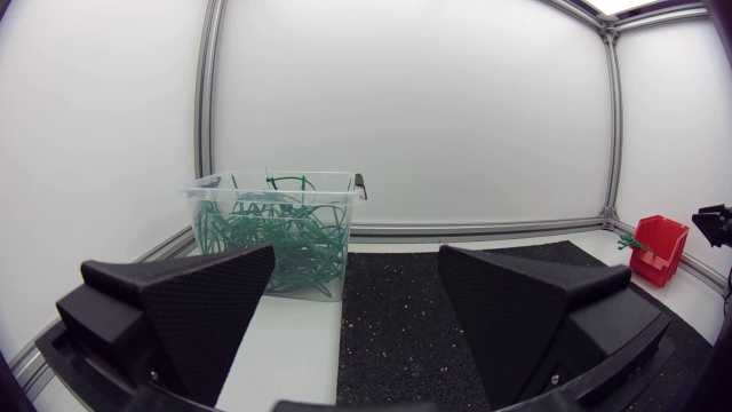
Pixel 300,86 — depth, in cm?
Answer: Approx. 58.2 cm.
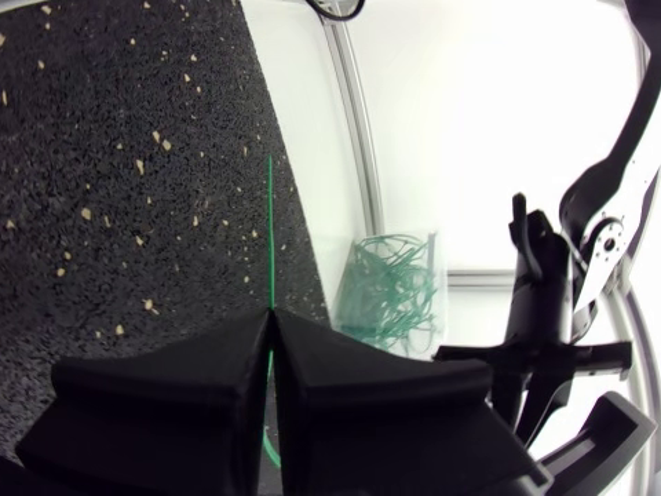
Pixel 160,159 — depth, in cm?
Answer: Approx. 14.1 cm.
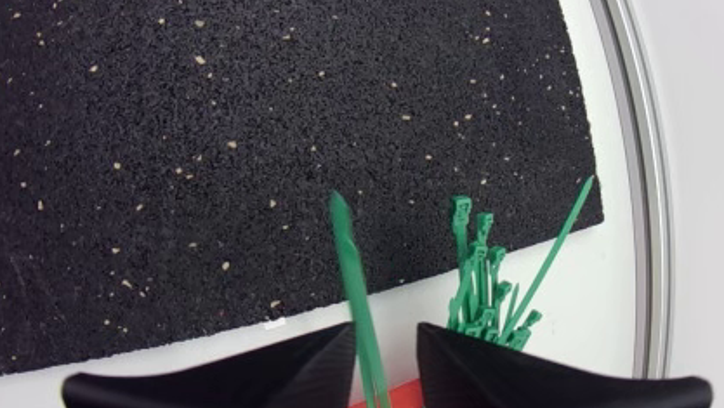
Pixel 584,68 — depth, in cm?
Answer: Approx. 34.8 cm.
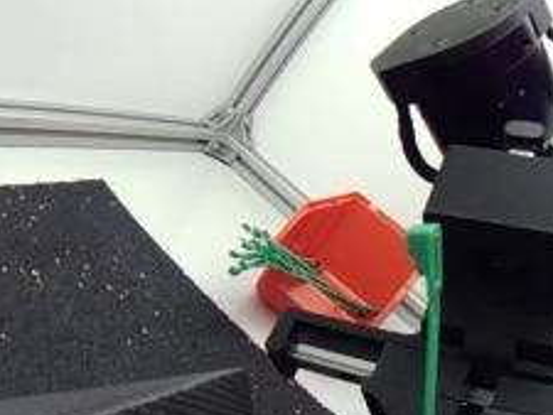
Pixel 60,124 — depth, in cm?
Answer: Approx. 62.6 cm.
